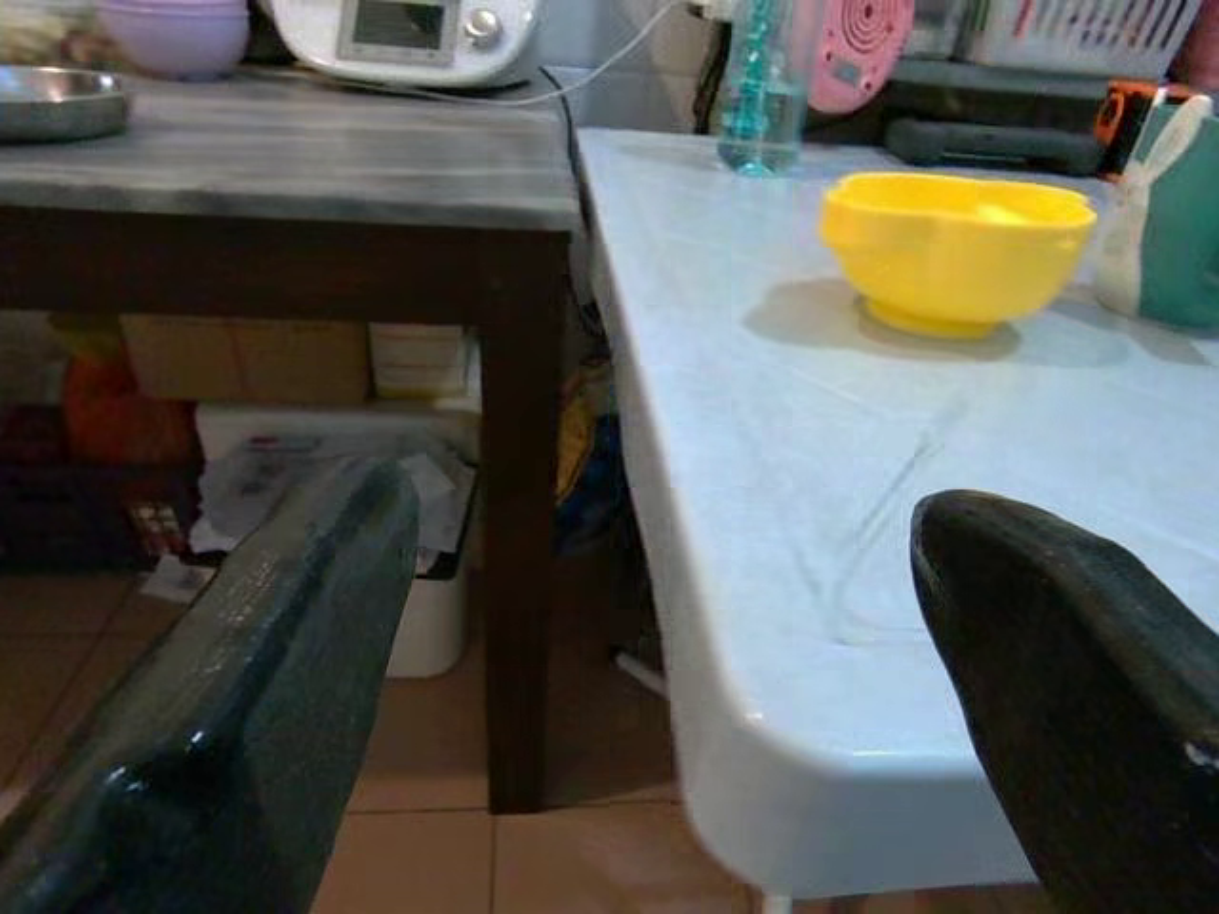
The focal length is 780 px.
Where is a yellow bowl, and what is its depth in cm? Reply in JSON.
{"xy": [945, 256], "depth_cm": 31.0}
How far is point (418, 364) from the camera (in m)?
1.111
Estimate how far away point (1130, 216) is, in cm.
37.9
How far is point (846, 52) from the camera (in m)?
0.724
